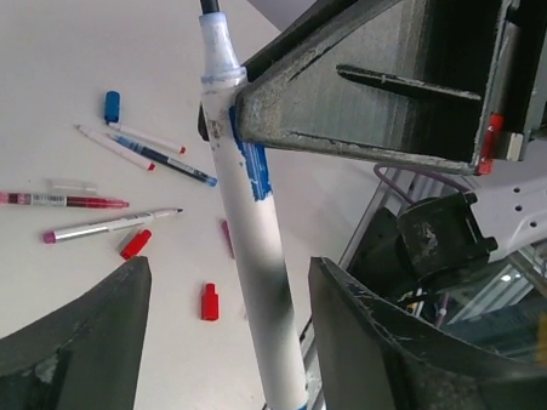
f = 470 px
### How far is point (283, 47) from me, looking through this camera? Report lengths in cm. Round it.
15 cm

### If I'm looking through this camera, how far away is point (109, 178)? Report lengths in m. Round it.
0.44 m

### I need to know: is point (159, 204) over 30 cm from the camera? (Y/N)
Y

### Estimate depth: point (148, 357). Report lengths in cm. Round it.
39 cm

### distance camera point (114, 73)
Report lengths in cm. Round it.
51 cm

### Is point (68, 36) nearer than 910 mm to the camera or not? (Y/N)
Y

